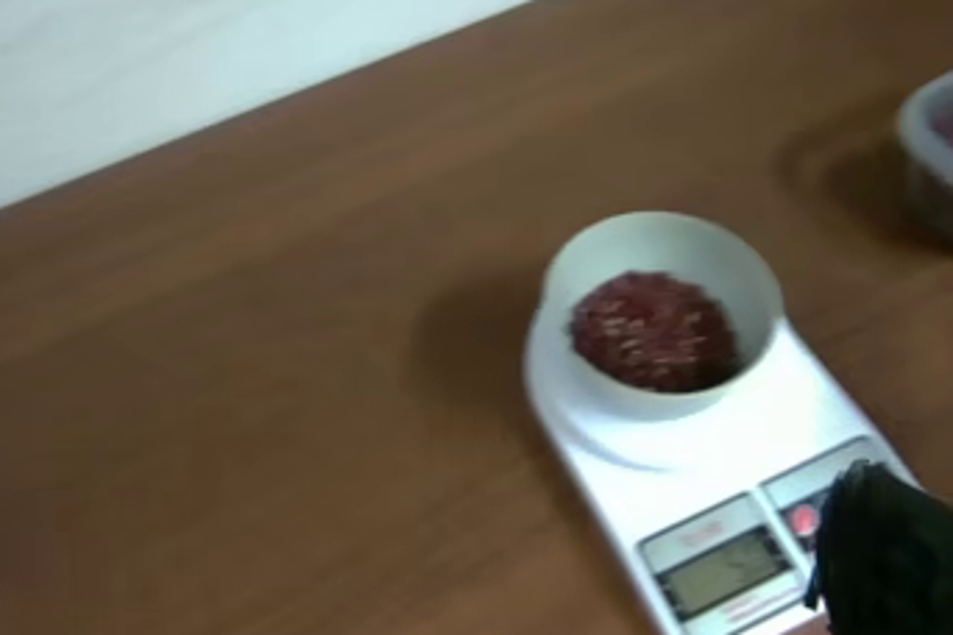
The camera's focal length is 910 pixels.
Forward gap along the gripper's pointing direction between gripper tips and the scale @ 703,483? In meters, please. Approximately 0.285 m
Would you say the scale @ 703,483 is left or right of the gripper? Right
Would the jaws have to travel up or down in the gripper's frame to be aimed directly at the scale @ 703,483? Down
